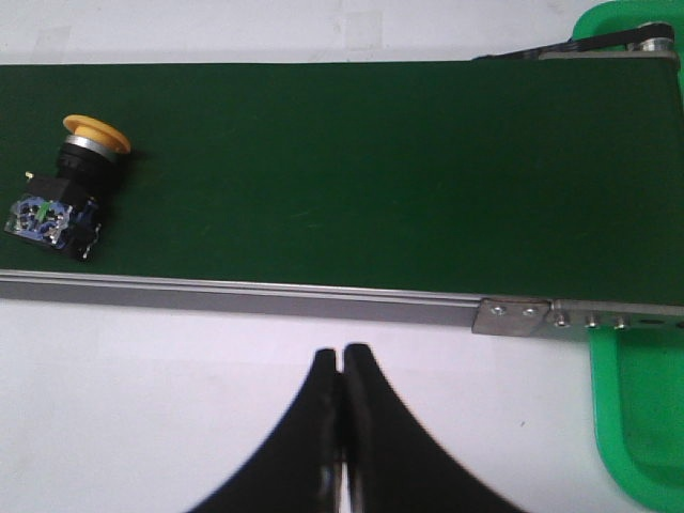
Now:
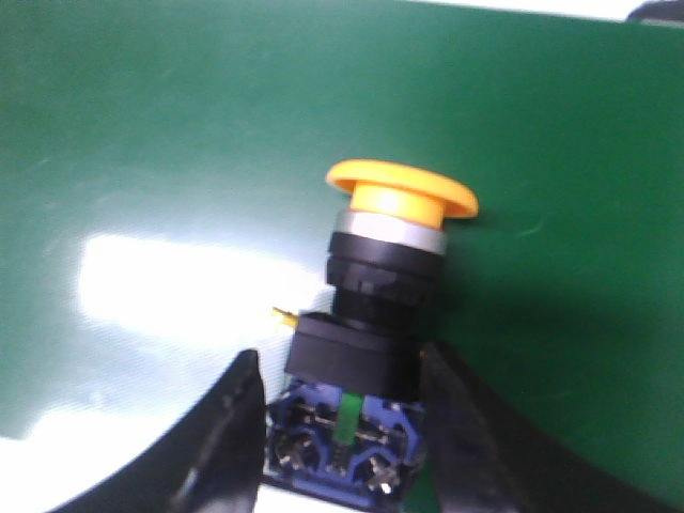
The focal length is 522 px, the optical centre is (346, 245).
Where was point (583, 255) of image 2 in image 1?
[436, 166]
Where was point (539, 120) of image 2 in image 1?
[410, 109]
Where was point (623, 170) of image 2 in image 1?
[453, 126]
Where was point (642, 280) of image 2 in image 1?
[467, 173]
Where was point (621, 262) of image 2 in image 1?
[455, 167]
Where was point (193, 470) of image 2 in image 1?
on the gripper
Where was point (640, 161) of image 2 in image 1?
[461, 122]
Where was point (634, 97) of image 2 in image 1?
[455, 95]
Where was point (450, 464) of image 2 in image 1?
on the gripper
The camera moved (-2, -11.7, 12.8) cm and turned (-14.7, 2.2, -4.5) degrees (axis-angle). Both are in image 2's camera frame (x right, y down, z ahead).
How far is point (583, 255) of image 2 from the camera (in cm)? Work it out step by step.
In image 1: (436, 166)
Lens distortion: small
With the camera's turn undone = (436, 166) rotated by (14.7, -2.2, 4.5) degrees = (433, 29)
Parallax in y = 29 - 255 = -226 px
Pixels from centre = 29 - 245 = -216 px
Depth = (focal length * move down - pixels from centre * move ahead) / parallax = (522 * (-11.7) - (-216) * 12.8) / (-226) = (-6107.4 - (-2764.8)) / (-226) = -3342.6 / (-226) = 14.8 cm
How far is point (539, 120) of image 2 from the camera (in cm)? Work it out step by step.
In image 1: (410, 109)
Lens distortion: small
With the camera's turn undone = (410, 109) rotated by (14.7, -2.2, 4.5) degrees = (413, -41)
Parallax in y = -41 - 120 = -161 px
Pixels from centre = -41 - 245 = -286 px
Depth = (focal length * move down - pixels from centre * move ahead) / parallax = (522 * (-11.7) - (-286) * 12.8) / (-161) = (-6107.4 - (-3660.8)) / (-161) = -2446.6 / (-161) = 15.2 cm
